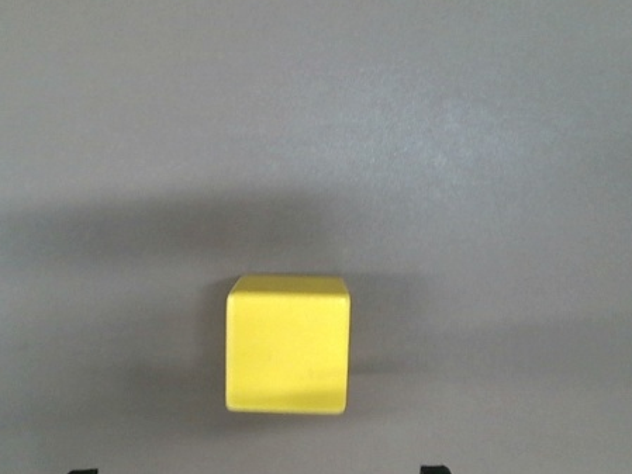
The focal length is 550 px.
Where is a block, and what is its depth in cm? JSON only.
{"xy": [285, 346], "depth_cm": 22.2}
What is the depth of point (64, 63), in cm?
25.0
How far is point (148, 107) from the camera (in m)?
0.253
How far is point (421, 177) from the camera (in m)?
0.256
